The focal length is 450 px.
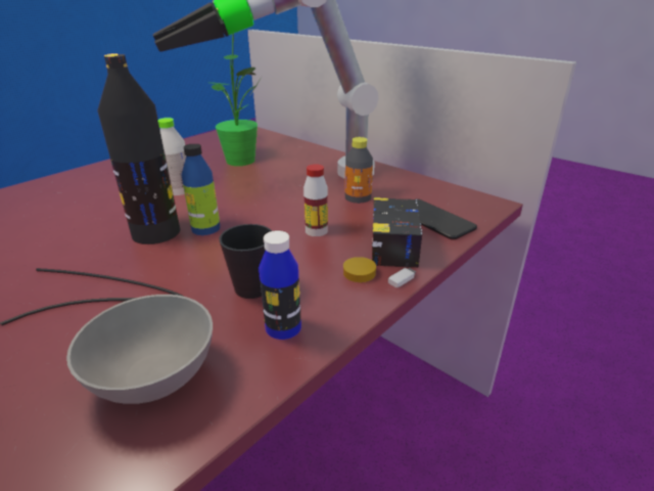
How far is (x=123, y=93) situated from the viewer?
69.4cm

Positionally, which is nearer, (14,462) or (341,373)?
(14,462)

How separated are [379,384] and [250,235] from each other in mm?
833

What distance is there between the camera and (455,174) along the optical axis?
109.5cm

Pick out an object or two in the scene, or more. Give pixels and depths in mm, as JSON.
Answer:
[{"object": "bowl", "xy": [141, 348], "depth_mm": 576}, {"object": "plug", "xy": [402, 277], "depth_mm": 700}, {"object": "cup", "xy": [244, 259], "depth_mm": 627}, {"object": "bottle", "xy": [199, 192], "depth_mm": 797}]

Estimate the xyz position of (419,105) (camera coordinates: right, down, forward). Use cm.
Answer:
(22.3, -33.6, 108.8)

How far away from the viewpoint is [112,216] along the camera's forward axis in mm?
911

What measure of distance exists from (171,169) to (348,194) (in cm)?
38.3

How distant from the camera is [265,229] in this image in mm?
675

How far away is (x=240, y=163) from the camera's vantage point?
3.729ft

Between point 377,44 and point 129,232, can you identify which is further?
point 377,44

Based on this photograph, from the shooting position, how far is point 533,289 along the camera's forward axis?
1.739 meters

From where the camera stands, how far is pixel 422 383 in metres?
1.350

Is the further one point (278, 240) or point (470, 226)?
point (470, 226)

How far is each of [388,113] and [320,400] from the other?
0.817m

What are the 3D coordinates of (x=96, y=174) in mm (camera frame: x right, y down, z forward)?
(-564, -174, 1104)

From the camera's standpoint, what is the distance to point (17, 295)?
2.259 ft

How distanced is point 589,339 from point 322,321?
125.9 centimetres
